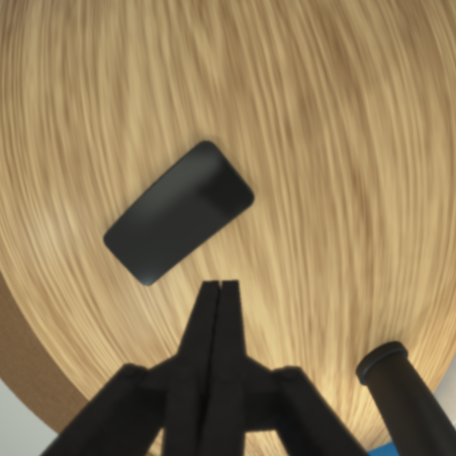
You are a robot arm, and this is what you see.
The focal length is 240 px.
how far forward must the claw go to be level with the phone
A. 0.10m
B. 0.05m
A. 0.10m

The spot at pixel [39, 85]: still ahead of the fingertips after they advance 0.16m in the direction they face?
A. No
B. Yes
A. No

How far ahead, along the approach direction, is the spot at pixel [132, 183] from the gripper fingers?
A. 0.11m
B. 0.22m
A. 0.11m

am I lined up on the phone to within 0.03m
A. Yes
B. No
B. No

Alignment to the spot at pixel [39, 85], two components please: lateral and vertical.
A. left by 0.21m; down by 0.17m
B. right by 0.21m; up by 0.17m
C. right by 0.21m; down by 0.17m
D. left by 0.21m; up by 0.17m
D. left by 0.21m; up by 0.17m

